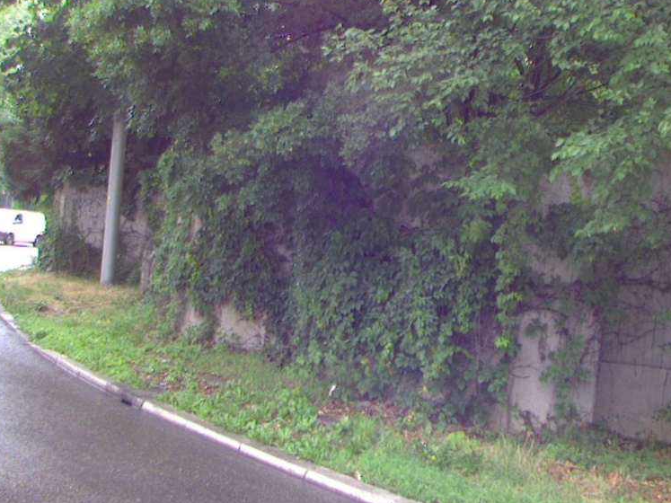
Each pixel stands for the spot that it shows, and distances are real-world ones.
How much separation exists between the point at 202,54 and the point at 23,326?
738 centimetres

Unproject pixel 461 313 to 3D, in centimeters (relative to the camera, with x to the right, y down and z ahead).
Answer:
(129, 61, 904)

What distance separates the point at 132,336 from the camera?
1404cm

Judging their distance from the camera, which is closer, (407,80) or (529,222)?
(407,80)

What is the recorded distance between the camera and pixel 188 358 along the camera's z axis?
11974mm

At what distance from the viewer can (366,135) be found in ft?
26.1

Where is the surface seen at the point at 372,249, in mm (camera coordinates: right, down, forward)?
(421, -19, 10073)

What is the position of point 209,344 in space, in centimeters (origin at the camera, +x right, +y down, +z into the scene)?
(-191, 137, 1352)

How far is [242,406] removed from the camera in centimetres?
965

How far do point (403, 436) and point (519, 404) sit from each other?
1.80 meters

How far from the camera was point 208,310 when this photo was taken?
13821mm

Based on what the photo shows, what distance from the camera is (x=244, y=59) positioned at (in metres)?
9.44

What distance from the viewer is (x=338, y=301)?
1004cm

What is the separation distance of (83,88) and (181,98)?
1175 centimetres

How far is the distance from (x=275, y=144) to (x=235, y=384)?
305 cm

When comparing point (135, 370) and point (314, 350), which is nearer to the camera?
point (314, 350)

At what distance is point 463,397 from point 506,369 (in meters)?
0.54

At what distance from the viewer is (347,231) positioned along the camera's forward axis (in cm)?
1002

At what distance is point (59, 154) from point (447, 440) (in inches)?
851

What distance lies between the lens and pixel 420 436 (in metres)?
8.53

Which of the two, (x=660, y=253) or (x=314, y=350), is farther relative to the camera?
(x=314, y=350)

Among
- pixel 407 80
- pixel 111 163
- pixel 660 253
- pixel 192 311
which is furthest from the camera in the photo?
pixel 111 163

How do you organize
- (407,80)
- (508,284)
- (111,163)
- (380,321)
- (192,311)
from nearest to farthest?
(407,80) < (508,284) < (380,321) < (192,311) < (111,163)
